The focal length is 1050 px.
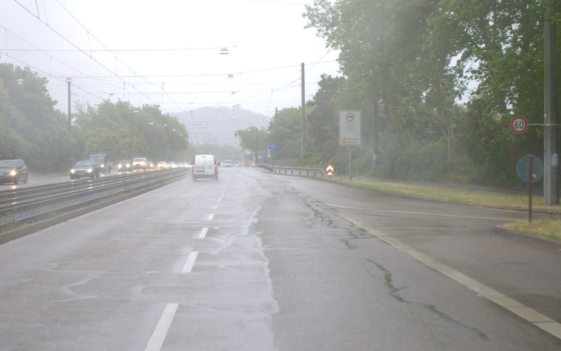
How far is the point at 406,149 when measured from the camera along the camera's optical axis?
7697 cm

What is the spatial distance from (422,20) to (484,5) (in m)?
3.92

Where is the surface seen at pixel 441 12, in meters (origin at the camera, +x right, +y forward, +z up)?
(7.66, 49.83, 7.69)

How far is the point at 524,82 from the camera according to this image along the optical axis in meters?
43.8

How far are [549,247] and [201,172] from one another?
174ft

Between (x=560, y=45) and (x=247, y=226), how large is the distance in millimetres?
17658

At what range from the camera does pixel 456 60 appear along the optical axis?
172 feet

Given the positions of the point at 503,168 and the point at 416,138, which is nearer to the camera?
the point at 503,168

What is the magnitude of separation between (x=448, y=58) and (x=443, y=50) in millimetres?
9592

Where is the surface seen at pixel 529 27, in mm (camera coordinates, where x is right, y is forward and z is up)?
(10345, 43574, 6126)

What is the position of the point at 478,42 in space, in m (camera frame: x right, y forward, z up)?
(9.79, 51.83, 6.51)

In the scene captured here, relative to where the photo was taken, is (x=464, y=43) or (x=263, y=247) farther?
(x=464, y=43)

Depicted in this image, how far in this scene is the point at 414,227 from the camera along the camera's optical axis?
2275 centimetres

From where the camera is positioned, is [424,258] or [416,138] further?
[416,138]

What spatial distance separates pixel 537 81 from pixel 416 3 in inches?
540

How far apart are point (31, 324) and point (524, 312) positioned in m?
4.75

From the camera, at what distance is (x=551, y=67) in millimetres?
40701

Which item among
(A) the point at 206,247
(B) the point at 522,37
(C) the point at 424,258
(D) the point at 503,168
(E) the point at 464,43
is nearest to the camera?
(C) the point at 424,258

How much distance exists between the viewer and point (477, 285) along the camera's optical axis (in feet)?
41.3

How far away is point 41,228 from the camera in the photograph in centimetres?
2105

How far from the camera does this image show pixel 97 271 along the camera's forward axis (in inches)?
545

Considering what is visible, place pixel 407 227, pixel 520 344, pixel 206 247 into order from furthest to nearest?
pixel 407 227 → pixel 206 247 → pixel 520 344

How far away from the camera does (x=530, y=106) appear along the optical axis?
42.4m
